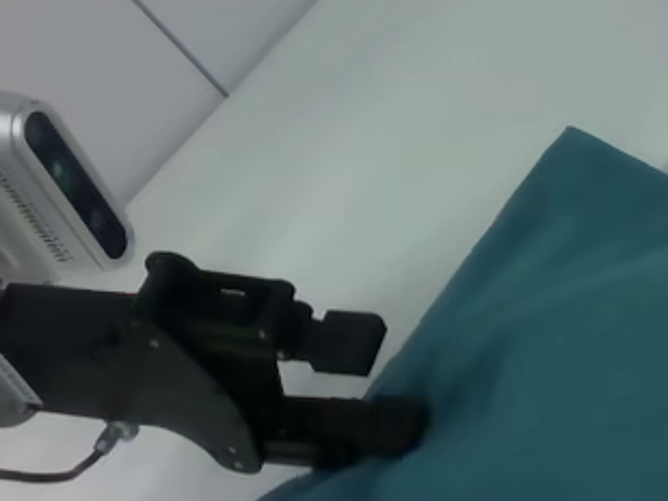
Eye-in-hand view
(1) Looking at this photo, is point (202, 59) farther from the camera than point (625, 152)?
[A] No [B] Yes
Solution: B
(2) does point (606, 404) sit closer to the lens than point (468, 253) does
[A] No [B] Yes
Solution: B
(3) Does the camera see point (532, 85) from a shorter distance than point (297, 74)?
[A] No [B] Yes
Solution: B
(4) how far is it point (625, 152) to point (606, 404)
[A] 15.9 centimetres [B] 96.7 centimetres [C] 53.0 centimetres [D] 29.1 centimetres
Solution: A
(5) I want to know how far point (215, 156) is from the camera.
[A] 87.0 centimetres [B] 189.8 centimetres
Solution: A
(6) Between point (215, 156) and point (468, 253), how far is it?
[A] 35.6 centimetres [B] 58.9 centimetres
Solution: A
